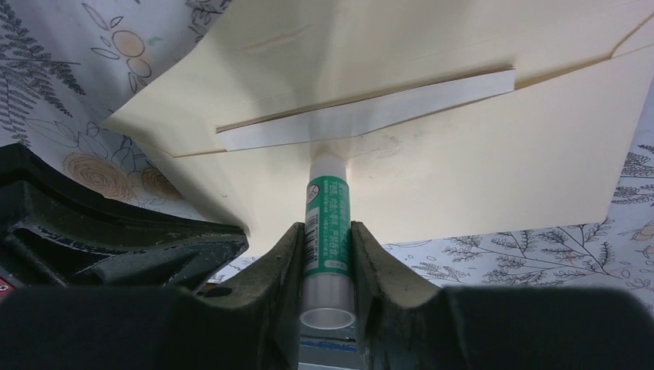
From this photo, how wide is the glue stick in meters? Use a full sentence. The breadth of the glue stick is about 0.017 meters.
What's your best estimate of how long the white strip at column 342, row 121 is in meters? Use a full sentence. End to end, the white strip at column 342, row 121 spans about 0.130 meters.
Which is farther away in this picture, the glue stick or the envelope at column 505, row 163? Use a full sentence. Between the envelope at column 505, row 163 and the glue stick, the one that lies farther from the camera is the envelope.
